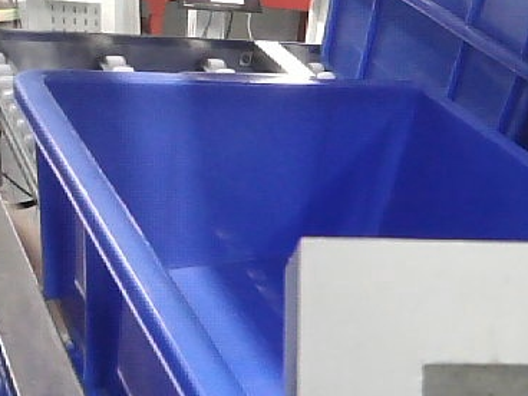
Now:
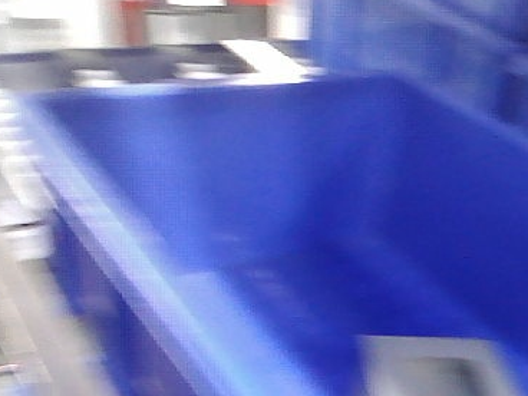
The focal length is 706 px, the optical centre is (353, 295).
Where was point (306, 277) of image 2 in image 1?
hidden
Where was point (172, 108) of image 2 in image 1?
[175, 98]
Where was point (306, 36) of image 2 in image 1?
[323, 41]
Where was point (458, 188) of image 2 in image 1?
[461, 206]
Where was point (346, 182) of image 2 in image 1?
[349, 190]
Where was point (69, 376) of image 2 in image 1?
[43, 360]
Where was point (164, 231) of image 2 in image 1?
[158, 222]
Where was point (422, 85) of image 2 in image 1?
[434, 98]
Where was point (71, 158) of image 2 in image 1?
[63, 138]
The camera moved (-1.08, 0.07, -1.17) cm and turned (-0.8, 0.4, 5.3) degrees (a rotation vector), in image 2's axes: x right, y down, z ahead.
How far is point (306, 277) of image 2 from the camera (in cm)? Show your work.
In image 1: hidden, so can't triangulate
Estimated depth ≈ 64.5 cm
